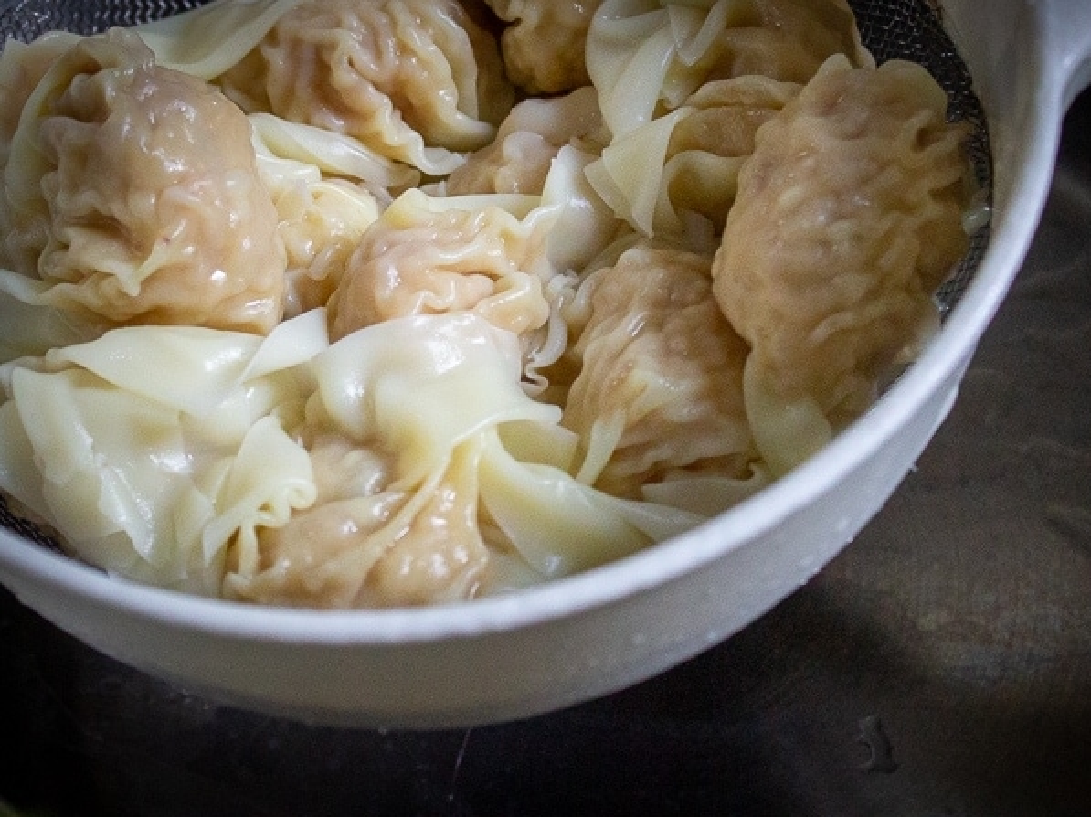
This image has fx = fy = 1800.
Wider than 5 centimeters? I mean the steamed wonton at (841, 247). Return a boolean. False
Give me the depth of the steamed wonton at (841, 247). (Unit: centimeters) About 23.4 centimeters.
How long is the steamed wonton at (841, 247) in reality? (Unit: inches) About 2.2 inches.
